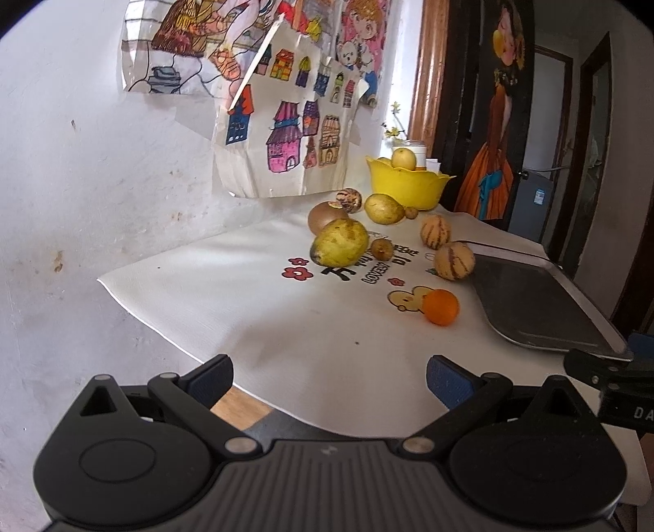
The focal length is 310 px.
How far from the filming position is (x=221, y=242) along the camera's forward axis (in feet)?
1.122

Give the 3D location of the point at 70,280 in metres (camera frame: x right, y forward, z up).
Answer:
(-0.244, 0.208, 0.003)

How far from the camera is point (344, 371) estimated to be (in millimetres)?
189

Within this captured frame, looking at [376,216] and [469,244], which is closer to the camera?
[469,244]

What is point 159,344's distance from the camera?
0.327 meters

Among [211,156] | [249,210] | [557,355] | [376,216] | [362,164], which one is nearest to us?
[557,355]

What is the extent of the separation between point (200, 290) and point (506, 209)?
5.360ft

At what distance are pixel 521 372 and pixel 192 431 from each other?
23.6 centimetres

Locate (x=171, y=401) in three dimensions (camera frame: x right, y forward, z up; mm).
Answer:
(-48, 78, -36)

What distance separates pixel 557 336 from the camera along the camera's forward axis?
0.831 ft

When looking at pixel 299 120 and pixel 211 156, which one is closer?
pixel 211 156

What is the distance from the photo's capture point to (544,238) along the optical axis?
6.847 feet

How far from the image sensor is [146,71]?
19.5 cm

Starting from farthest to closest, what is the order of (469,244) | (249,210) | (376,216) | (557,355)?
(376,216) > (469,244) > (249,210) > (557,355)

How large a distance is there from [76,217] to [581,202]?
2.785 meters

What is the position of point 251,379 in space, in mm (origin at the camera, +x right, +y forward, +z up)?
(-47, 172, -58)

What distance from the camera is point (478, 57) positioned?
0.786m

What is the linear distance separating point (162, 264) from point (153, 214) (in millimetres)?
59

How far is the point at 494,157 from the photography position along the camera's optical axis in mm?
1108

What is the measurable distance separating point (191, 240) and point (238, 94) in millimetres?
185

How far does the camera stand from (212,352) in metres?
0.186

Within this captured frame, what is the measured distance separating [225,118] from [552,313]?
463mm

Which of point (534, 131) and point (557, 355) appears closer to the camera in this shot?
point (557, 355)
